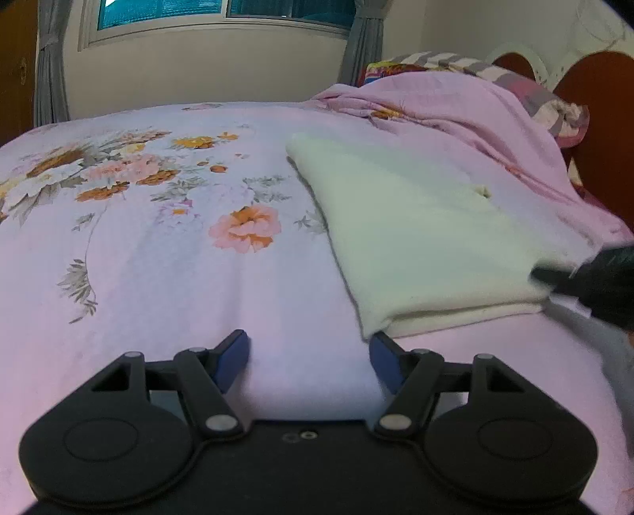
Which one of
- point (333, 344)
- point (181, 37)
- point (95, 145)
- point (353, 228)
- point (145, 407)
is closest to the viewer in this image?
point (145, 407)

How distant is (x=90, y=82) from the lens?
1.06 meters

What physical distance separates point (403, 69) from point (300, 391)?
0.93 m

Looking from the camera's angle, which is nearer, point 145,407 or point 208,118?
point 145,407

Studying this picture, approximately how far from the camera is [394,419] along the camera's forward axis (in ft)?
0.20

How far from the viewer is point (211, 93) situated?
4.477 feet

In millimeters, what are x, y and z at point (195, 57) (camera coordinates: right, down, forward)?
(-627, -1153, 1214)

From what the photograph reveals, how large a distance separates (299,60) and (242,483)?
1.82 m

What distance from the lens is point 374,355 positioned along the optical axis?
13.3 cm

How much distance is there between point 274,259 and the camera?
0.19 metres

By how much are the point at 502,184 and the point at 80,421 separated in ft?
1.94

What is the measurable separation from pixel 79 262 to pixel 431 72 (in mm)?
822

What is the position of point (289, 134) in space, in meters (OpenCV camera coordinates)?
(-0.037, -0.232, 0.473)

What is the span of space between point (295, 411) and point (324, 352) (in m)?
0.03

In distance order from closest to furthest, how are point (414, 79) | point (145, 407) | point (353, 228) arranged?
point (145, 407), point (353, 228), point (414, 79)

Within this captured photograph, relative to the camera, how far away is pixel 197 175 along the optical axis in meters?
0.29

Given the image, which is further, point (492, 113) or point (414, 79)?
point (414, 79)

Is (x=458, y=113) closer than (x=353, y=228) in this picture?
No

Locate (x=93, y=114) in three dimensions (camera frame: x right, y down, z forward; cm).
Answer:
(-125.7, -89.0, 117.9)

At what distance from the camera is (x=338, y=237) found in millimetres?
203

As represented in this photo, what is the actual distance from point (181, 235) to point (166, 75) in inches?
63.42

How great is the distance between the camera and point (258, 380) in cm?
12.4

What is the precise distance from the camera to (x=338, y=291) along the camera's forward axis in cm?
17.6
